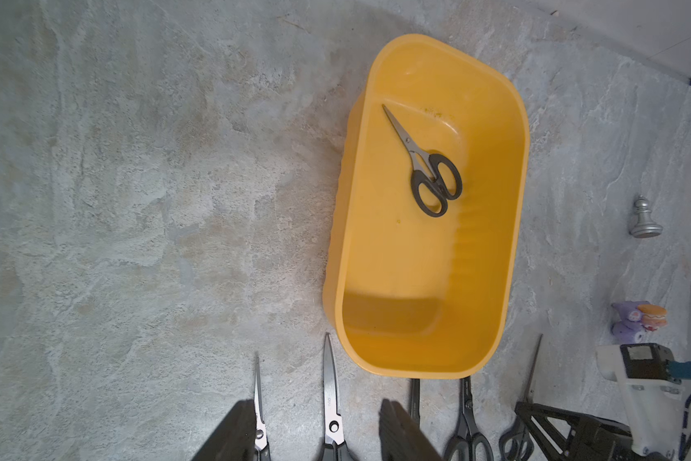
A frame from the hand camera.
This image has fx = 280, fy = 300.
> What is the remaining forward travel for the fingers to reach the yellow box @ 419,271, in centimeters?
18.2
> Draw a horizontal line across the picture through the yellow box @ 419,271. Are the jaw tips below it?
yes
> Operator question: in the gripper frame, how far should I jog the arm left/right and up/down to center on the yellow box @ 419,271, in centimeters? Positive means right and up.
[10.1, -5.8]
